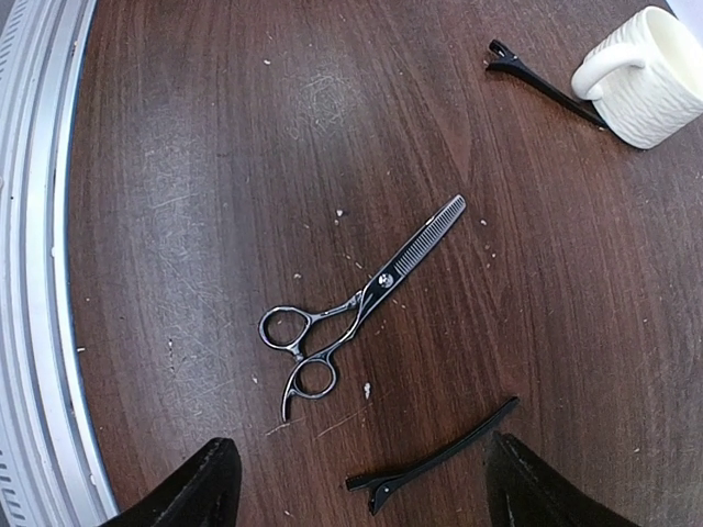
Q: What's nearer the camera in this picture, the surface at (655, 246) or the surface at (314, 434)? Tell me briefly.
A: That's the surface at (314, 434).
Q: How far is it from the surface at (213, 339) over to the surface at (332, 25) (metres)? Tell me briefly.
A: About 0.232 m.
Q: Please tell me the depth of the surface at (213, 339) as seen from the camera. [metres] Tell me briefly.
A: Approximately 0.200 m.
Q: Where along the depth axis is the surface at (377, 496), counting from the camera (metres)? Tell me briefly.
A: Depth: 0.190 m.
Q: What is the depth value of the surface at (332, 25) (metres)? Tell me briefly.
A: The depth is 0.238 m.
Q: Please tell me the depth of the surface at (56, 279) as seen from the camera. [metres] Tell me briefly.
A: 0.194 m from the camera.
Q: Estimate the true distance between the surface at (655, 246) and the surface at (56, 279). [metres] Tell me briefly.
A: Close to 0.451 m.
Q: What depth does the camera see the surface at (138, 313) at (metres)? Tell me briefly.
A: It's roughly 0.198 m from the lens.
